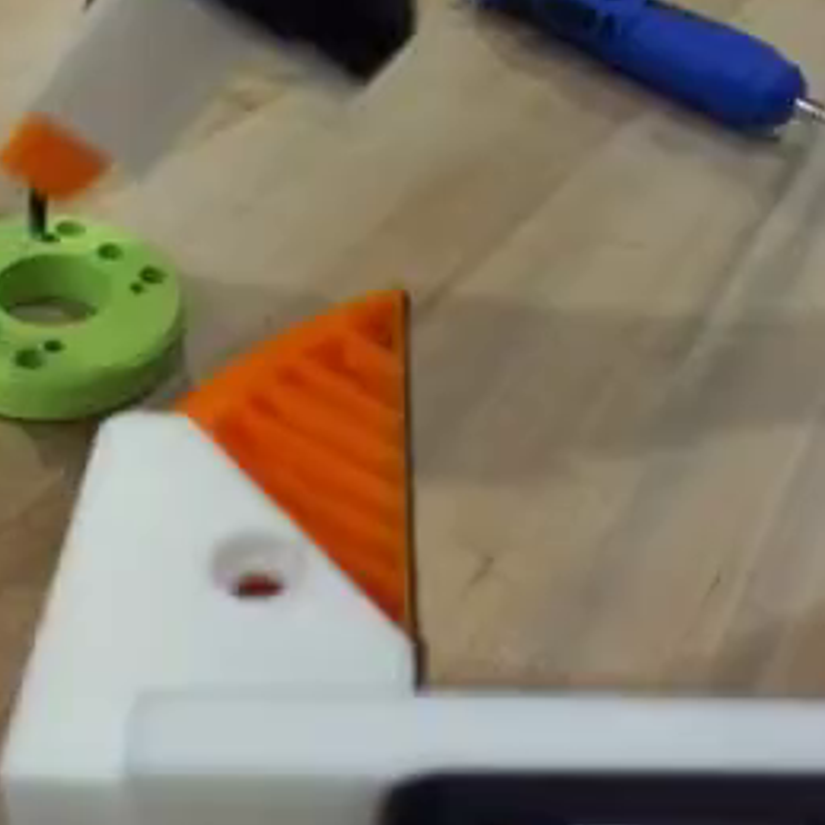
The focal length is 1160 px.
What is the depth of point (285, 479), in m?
0.129
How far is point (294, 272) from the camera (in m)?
0.457
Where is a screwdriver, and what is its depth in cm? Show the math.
Location: (711, 68)
Edges: (632, 78), (668, 3)
Apparent size = √((668 - 632)² + (78 - 3)²) = 83 px
Actual size ≈ 4.4 cm
Depth = focal length · actual size / apparent size = 1160 · 4.4 / 83 = 61.5 cm
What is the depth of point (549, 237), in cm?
51.1
